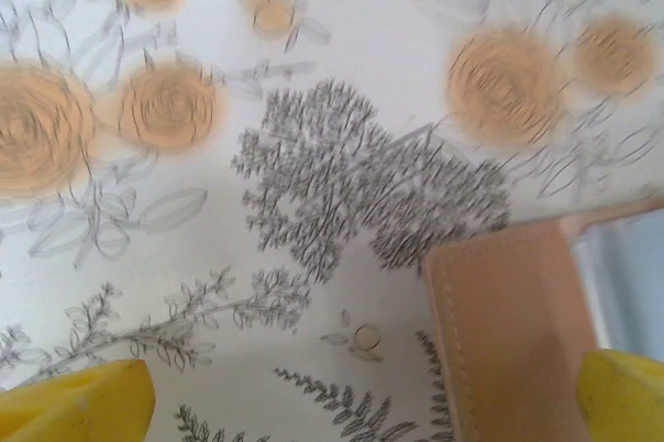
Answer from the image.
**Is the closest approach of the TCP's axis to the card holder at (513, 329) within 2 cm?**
No.

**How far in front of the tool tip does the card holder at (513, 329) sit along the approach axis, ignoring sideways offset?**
Roughly 2.4 cm.

